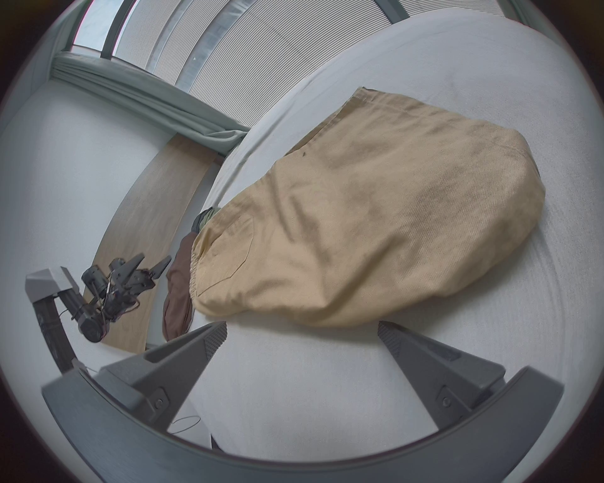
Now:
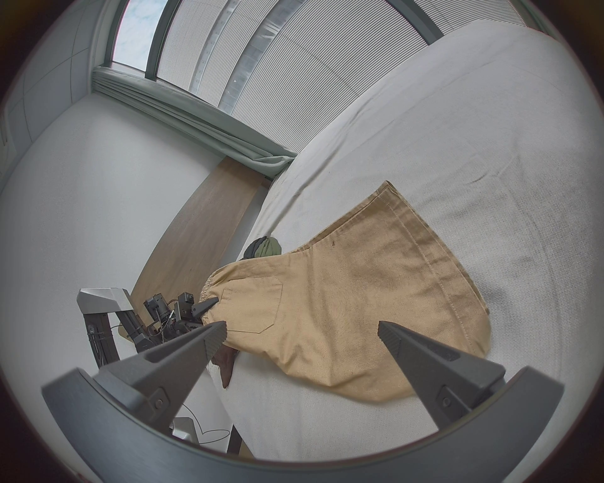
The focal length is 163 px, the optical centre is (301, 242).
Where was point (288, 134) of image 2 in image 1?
[242, 108]
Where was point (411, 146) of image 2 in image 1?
[348, 97]
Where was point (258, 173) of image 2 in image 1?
[210, 150]
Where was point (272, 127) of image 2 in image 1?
[226, 101]
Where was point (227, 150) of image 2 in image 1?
[178, 126]
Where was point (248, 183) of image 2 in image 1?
[200, 160]
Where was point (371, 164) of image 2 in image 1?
[310, 119]
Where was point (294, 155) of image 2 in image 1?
[248, 129]
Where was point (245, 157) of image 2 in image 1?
[197, 133]
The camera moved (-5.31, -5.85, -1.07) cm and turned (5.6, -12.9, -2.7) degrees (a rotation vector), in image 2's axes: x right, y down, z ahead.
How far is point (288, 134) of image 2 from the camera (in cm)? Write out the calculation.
Match in image 1: (242, 108)
Lens distortion: too large to triangulate
Depth ~ 109.4 cm
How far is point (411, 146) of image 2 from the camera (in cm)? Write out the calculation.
Match in image 1: (348, 97)
Lens distortion: too large to triangulate
Depth ~ 23.7 cm
